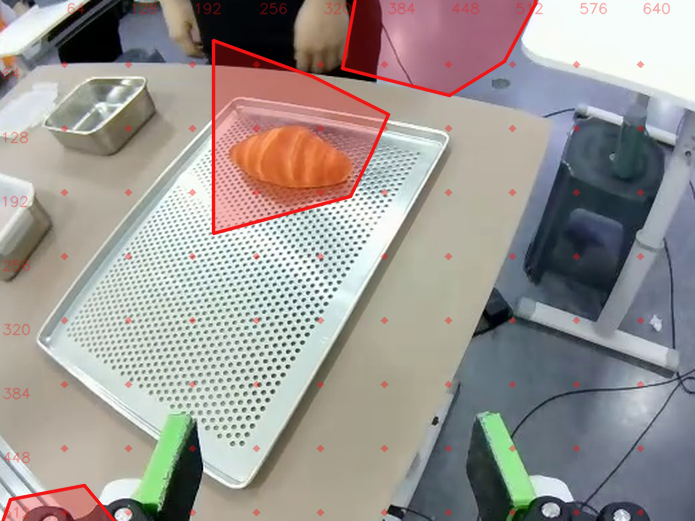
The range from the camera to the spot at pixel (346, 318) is 39.5 centimetres.
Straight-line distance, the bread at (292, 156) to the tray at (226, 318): 17.6 centimetres.
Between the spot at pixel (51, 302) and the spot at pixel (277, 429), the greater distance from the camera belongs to the spot at pixel (51, 302).
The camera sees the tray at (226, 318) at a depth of 43.0 centimetres.
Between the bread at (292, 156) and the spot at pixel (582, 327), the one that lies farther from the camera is the spot at pixel (582, 327).
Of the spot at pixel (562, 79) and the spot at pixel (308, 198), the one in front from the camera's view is the spot at pixel (308, 198).
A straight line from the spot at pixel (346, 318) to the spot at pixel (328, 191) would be 16.0 centimetres long.
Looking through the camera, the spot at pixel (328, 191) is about 49.9 centimetres away.
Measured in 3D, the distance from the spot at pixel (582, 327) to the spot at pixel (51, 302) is 124.0 centimetres.
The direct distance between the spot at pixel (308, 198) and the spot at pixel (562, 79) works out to 192.1 centimetres.
